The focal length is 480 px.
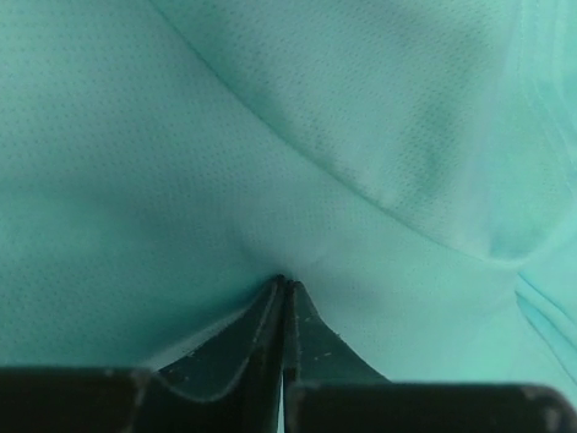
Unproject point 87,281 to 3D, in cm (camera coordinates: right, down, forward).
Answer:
(-5.0, 1.6, 12.0)

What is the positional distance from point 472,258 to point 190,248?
115mm

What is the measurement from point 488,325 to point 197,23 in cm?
17.7

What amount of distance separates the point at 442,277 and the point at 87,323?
12.8 cm

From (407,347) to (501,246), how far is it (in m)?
0.057

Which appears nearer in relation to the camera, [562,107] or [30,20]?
[30,20]

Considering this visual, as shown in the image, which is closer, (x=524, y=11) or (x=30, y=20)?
(x=30, y=20)

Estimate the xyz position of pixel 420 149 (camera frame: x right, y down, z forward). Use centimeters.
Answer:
(4.3, -2.2, 15.7)

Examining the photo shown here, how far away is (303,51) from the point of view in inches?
5.02

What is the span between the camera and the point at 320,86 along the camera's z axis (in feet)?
0.436

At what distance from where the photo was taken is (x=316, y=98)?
13.3 centimetres

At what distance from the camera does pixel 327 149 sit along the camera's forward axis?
141 mm

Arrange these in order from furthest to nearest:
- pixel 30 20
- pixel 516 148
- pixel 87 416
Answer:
1. pixel 516 148
2. pixel 30 20
3. pixel 87 416

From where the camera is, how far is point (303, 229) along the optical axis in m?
0.149

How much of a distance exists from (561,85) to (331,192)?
10.5 cm

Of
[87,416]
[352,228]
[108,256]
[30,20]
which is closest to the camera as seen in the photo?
[87,416]

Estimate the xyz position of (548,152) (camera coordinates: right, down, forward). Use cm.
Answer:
(10.3, -2.6, 18.7)

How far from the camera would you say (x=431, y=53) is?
0.483 feet

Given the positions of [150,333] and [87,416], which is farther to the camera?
[150,333]

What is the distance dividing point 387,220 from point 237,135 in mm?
63

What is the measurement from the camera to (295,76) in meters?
0.128

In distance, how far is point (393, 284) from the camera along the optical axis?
0.577ft

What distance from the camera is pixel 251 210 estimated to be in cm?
13.7
